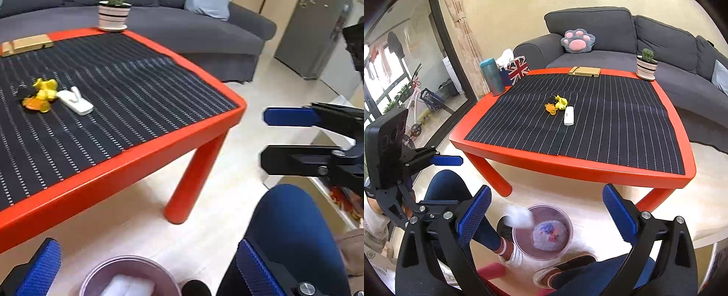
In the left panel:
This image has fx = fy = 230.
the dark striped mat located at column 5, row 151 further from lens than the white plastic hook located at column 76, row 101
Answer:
nope
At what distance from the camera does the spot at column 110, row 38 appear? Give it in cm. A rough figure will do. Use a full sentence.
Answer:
The spot at column 110, row 38 lies at roughly 55cm from the camera.
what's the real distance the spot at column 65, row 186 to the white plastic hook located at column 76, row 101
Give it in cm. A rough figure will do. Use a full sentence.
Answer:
A string stretched from the spot at column 65, row 186 to the white plastic hook located at column 76, row 101 would measure 15cm.
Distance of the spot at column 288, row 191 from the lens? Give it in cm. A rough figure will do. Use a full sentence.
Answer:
The depth of the spot at column 288, row 191 is 34cm.
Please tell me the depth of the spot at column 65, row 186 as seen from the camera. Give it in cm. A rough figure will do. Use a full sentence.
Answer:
Looking through the camera, the spot at column 65, row 186 is about 21cm away.
